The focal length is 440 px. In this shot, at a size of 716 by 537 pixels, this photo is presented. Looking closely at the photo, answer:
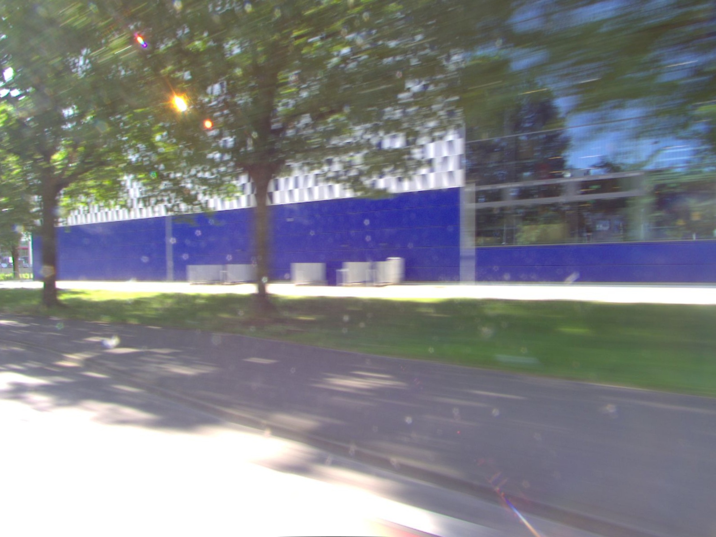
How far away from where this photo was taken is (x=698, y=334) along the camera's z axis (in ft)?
29.8

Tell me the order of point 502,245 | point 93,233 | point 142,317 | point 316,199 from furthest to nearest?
point 93,233, point 316,199, point 502,245, point 142,317

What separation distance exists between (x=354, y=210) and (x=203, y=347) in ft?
59.7

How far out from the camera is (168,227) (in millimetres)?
32535

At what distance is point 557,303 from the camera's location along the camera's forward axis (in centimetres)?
1339

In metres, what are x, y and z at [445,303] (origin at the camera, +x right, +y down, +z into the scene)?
(2.76, 1.08, 14.07)

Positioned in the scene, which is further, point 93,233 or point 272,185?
point 93,233

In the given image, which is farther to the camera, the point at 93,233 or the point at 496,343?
the point at 93,233

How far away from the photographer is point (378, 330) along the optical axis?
30.0ft

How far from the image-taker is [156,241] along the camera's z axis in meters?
33.2

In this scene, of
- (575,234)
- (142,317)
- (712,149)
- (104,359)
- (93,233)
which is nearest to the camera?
(104,359)

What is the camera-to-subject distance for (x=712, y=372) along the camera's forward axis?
18.2 ft

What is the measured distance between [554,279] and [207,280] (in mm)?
20341

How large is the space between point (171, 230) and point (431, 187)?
20.0m

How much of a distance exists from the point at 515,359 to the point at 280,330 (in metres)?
5.52

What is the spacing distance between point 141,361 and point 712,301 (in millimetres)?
15477

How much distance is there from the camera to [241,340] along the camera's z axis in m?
8.87

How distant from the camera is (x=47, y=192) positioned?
1558cm

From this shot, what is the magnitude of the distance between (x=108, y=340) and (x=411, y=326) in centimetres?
691

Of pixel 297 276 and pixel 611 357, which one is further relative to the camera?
pixel 297 276

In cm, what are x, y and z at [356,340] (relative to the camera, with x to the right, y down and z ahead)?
(-4, 133, 843)

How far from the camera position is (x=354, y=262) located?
84.2 ft

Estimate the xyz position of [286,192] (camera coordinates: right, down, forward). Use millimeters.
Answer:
(-4548, -4618, 27628)
